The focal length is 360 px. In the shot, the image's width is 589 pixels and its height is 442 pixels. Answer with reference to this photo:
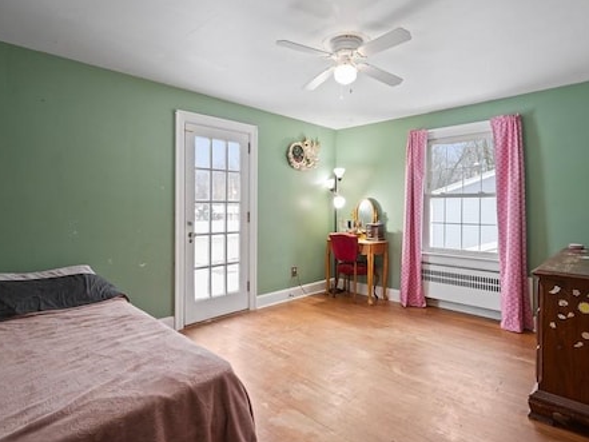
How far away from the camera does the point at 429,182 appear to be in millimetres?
4492

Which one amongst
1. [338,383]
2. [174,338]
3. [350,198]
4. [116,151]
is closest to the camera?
[174,338]

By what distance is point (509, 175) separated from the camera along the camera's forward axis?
3685mm

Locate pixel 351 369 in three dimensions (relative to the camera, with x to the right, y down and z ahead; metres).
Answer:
(0.44, 1.12, 2.82)

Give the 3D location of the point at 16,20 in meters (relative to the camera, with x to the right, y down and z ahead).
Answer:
(-1.80, -1.31, 2.37)

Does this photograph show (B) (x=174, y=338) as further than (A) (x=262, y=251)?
No

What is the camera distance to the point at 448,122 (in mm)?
4244

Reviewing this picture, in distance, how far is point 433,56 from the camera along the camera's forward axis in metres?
2.76

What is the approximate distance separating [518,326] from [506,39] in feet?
8.77

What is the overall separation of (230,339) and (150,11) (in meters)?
2.71

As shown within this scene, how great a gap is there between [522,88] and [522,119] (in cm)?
33

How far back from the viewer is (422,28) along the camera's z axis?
233 cm

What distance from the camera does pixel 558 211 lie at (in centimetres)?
351

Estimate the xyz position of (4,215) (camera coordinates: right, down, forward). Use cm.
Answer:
(-213, -5, 275)

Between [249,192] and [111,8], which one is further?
[249,192]

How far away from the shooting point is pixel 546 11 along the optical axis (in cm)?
211

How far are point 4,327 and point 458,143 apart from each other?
4.44 meters

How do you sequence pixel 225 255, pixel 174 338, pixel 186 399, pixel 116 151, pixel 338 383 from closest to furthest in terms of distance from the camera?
pixel 186 399, pixel 174 338, pixel 338 383, pixel 116 151, pixel 225 255

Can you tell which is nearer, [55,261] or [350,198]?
[55,261]

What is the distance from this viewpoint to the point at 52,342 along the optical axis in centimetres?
199

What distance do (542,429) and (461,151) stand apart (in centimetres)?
298

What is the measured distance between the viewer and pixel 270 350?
10.5 feet

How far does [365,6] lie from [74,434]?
2408 millimetres
